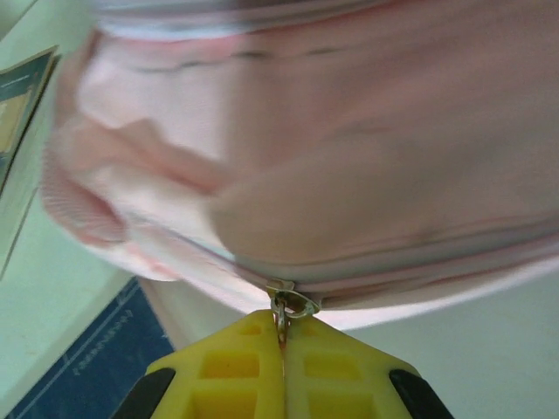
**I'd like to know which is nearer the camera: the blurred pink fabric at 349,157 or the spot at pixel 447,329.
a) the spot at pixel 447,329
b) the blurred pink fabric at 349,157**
a

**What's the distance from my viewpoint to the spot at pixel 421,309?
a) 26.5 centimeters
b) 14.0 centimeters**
b

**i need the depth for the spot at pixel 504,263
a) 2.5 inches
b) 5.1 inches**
b

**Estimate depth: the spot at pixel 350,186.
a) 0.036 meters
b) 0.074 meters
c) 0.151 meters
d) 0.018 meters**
c

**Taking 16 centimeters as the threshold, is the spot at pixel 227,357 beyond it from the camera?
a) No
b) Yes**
a

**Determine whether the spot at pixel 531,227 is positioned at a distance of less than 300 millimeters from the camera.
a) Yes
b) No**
a

